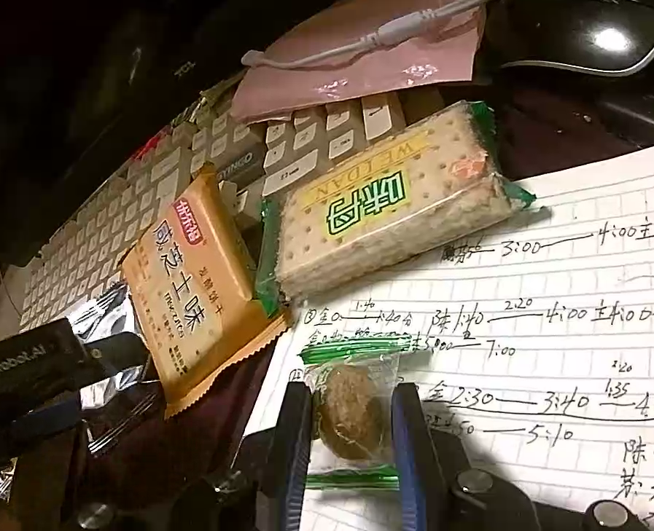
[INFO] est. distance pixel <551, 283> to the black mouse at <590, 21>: 96 mm
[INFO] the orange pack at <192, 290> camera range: 191 mm
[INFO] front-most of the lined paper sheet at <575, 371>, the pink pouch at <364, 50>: the lined paper sheet
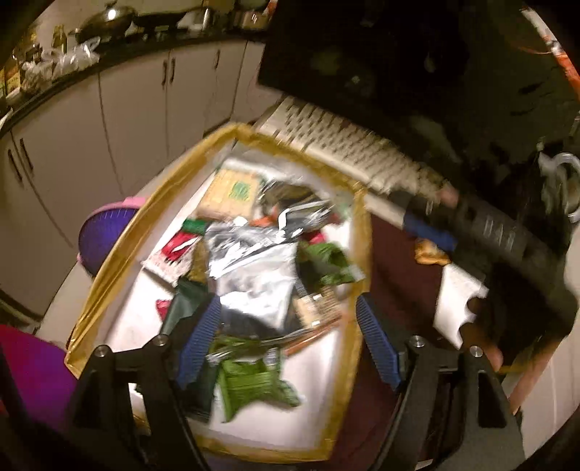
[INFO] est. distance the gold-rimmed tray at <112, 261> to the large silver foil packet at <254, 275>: 98 mm
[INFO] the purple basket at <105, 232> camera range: 310 mm
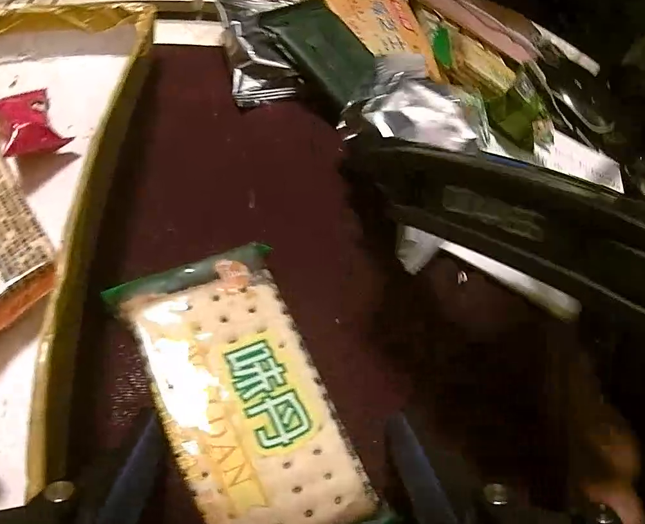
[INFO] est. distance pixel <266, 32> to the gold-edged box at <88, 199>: 144 mm
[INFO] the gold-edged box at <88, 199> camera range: 110 mm
